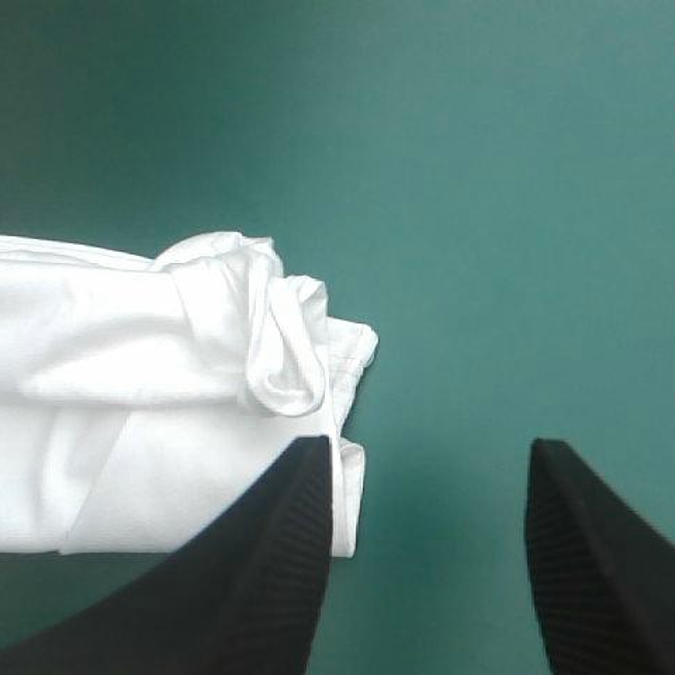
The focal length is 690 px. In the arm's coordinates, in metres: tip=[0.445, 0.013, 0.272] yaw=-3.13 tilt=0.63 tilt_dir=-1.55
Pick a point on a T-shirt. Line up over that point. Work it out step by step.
T-shirt: at (131, 366)
Where the gripper would land: (422, 492)
Offset right in the picture ≈ -0.122 m
Offset up in the picture ≈ 0.048 m
Picture right, in the arm's axes = (cos(yaw), sin(yaw)) = (cos(-3.13), sin(-3.13)) = (-1.000, -0.012)
Picture up, in the arm's axes = (-sin(yaw), cos(yaw)) = (0.012, -1.000)
Move = offset right × picture right + offset up × picture up = -0.122 × (-1.000, -0.012) + 0.048 × (0.012, -1.000) = (0.123, -0.047) m
Goal = tip + move = (0.445, 0.013) + (0.123, -0.047) = (0.568, -0.034) m
Distance to move = √(0.123² + (-0.047)²) = 0.132 m
Already lined up (within 0.02 m)? 0.132 ≥ 0.02, so no
